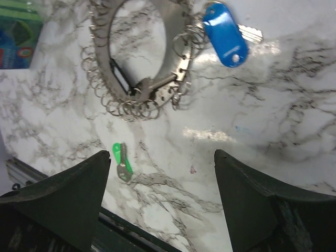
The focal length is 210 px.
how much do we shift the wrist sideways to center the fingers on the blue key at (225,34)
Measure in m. The horizontal offset in the image from the tool tip to the blue key at (225,34) is 0.048m to the right.
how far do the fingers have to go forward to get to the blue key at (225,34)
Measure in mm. The forward distance from the fingertips along the tool axis to the blue key at (225,34) is 68mm.
